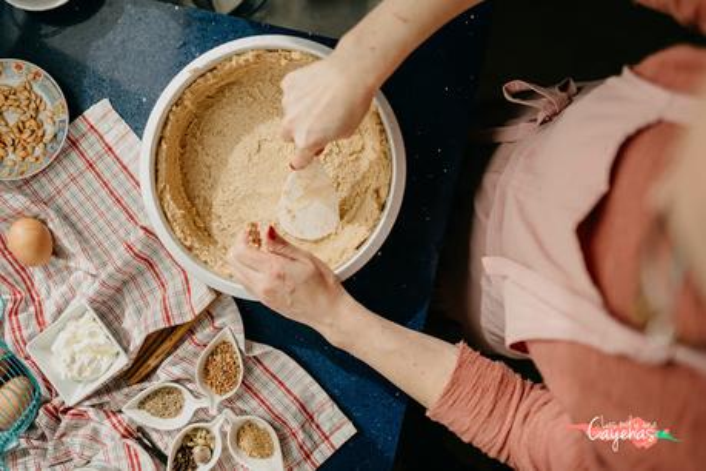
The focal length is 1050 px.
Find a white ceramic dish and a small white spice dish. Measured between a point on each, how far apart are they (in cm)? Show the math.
White ceramic dish: at (156, 137), depth ≈ 110.5 cm
Small white spice dish: at (49, 362), depth ≈ 117.1 cm
Difference across the image ≈ 27.6 cm
Depth difference = 117.1 - 110.5 = 6.6 cm
Total distance = √(difference across the image² + depth difference²) = √(27.6² + 6.6²) = 28.4 cm
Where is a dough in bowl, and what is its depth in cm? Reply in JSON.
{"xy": [256, 162], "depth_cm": 117.6}
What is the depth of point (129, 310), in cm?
119.0
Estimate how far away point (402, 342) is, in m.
1.080
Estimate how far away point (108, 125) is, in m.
1.178
